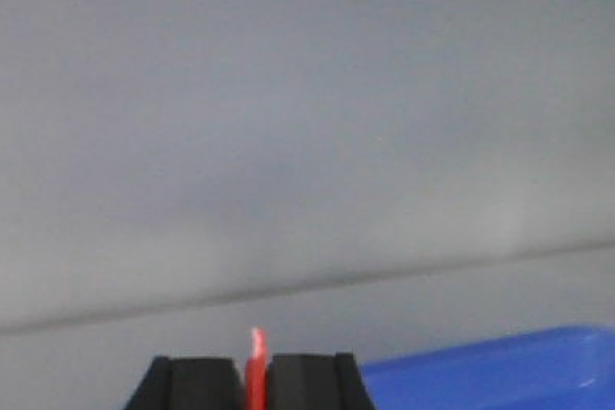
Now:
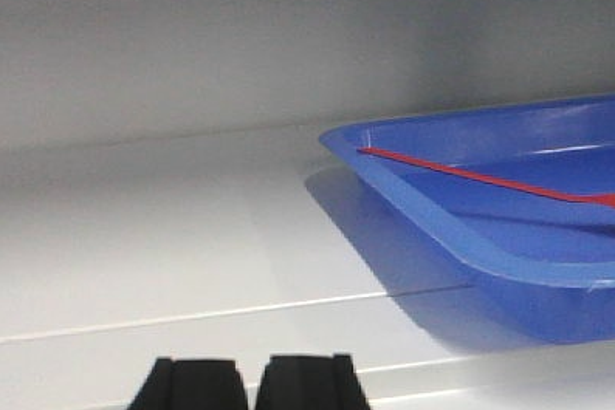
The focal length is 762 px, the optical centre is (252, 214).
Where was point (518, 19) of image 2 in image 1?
[324, 205]
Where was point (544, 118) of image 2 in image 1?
hidden
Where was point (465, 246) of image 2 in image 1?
out of view
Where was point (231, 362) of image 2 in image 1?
on the gripper
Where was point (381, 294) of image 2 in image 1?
out of view
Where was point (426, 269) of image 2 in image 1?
out of view
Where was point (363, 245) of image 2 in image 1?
out of view
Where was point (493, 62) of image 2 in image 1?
[300, 248]
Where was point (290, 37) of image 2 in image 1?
[81, 228]
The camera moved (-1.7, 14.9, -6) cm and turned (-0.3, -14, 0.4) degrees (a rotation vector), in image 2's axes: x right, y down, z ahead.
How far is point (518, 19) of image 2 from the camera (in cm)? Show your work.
Same point in image 1: (324, 205)
Lens distortion: small
Without the rotation = (324, 205) rotated by (0.3, 14, -0.4) degrees = (520, 199)
Parallax in y = 199 − 19 = 180 px
Pixels from centre = 199 − 214 = -15 px
Depth = (focal length × move down − pixels from centre × move ahead) ÷ parallax = (762 × 14.9 − (-15) × (-6)) ÷ 180 = (11353.8 − 90) ÷ 180 = 11263.8 ÷ 180 = 62.6 cm
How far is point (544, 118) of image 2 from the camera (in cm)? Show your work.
Same point in image 1: hidden, so can't triangulate
Depth ≈ 44.5 cm
